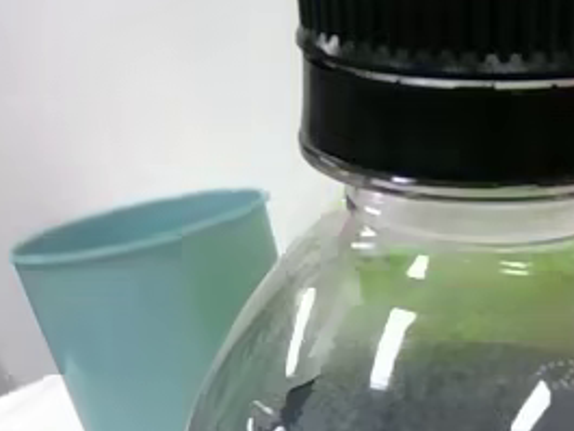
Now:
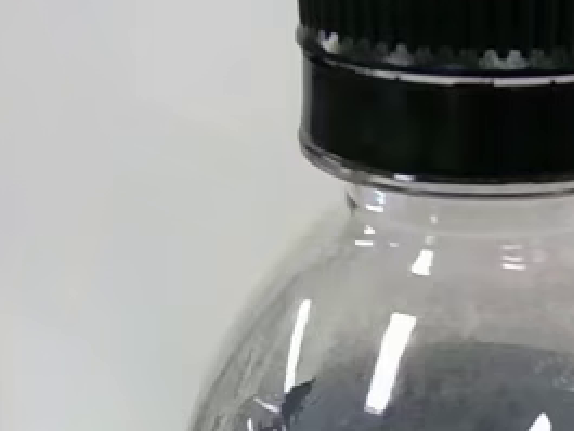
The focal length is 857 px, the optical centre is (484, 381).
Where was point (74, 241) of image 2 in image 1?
[262, 10]
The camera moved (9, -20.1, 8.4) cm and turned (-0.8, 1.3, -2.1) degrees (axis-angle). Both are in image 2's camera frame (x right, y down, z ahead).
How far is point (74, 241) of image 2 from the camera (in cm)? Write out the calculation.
Same point in image 1: (262, 10)
Lens distortion: small
With the camera's turn undone = (262, 10) rotated by (0.8, -1.3, 2.1) degrees = (254, -15)
Parallax in y = -15 - 241 = -256 px
Pixels from centre = -15 - 381 = -396 px
Depth = (focal length · move down - pixels from centre · move ahead) / parallax = (857 · (-20.1) - (-396) · 8.4) / (-256) = (-17225.7 - (-3326.4)) / (-256) = -13899.3 / (-256) = 54.3 cm
